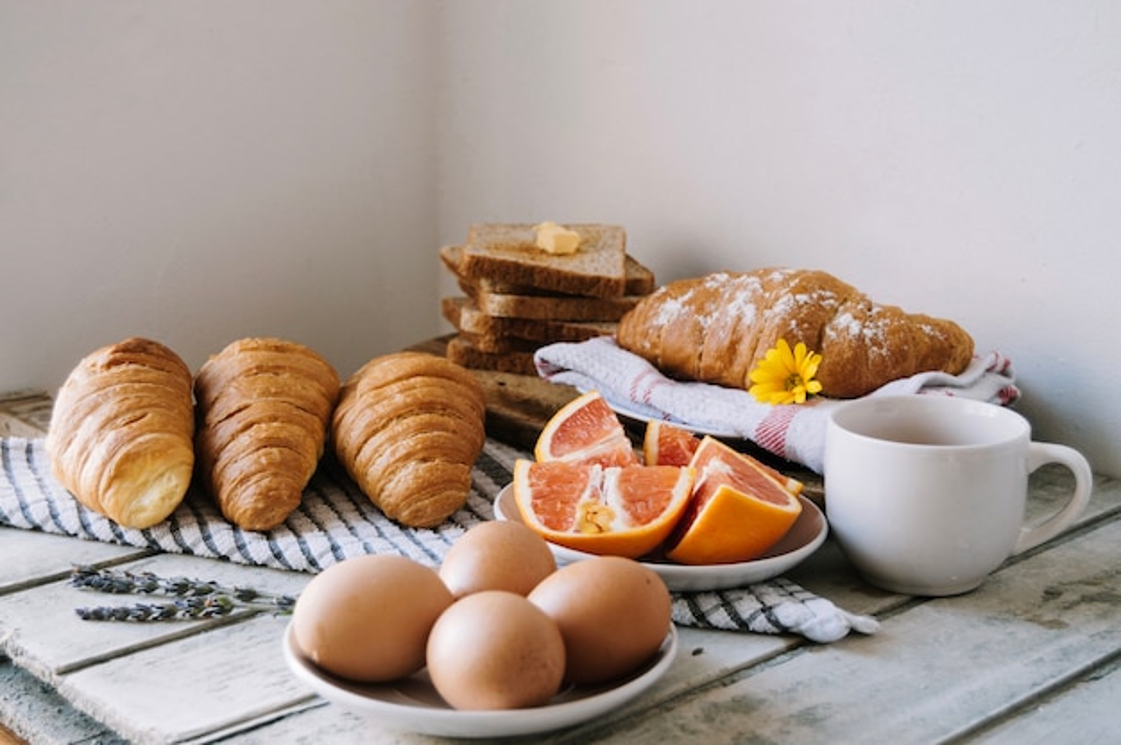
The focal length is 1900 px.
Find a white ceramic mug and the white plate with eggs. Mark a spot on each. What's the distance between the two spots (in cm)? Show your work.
White ceramic mug: at (939, 489), depth ≈ 73.5 cm
White plate with eggs: at (452, 722), depth ≈ 62.8 cm
Difference in the image plane ≈ 19.5 cm
Depth difference = 73.5 − 62.8 = 10.7 cm
Straight-line distance = √(difference in the image plane² + depth difference²) = √(19.5² + 10.7²) = 22.2 cm
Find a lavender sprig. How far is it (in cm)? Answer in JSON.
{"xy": [176, 588], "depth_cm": 76.2}
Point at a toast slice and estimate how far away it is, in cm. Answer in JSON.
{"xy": [505, 289], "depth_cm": 103.8}
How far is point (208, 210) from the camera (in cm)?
116.6
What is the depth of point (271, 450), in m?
0.83
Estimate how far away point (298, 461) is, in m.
0.84
